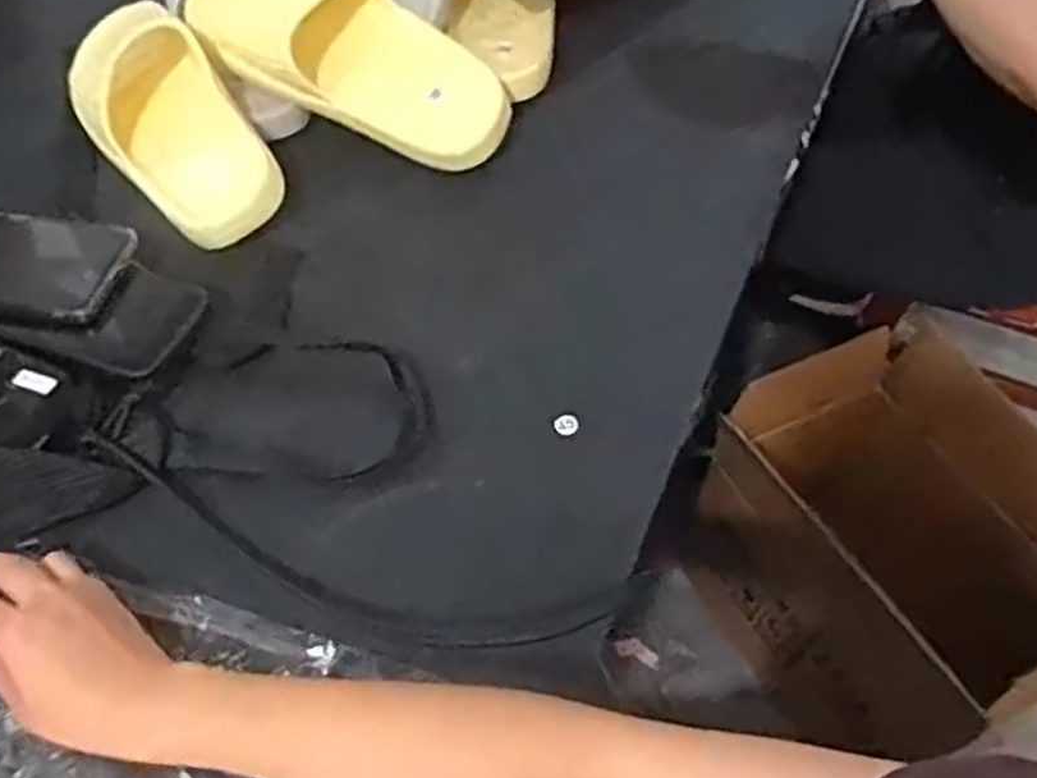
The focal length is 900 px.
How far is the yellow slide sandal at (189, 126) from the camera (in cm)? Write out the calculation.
Opposite edges: (100, 20), (245, 238)
True size ≈ 18.6 cm
Apparent size = √((245 − 100)² + (238 − 20)²) = 262 px
Depth = focal length × true size ÷ apparent size = 900 × 18.6 ÷ 262 = 63.9 cm
